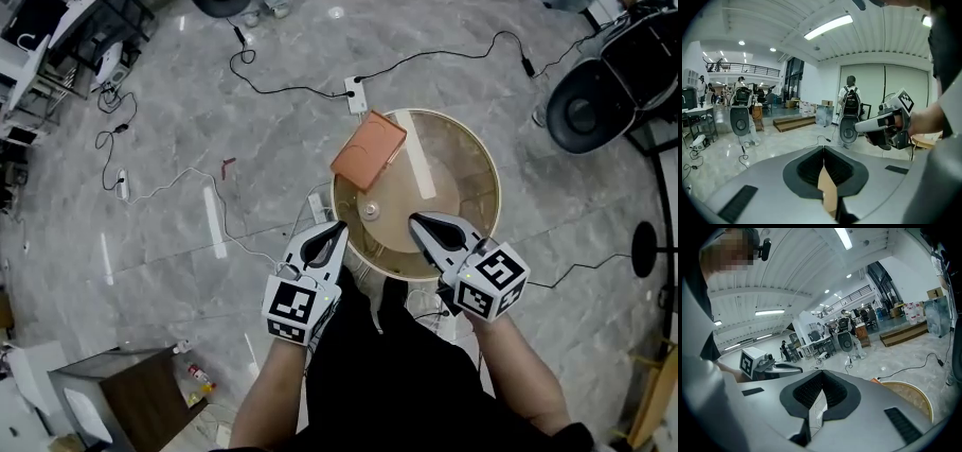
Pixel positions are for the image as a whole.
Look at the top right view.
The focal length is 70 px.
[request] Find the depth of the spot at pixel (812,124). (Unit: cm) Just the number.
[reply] 271.7
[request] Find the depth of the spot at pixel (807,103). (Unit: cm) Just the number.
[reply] 315.7
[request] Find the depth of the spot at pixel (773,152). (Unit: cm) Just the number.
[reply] 106.5
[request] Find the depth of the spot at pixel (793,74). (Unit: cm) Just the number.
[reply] 508.5
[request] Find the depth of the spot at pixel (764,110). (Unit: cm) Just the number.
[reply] 281.2
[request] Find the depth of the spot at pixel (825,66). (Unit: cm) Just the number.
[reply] 298.4
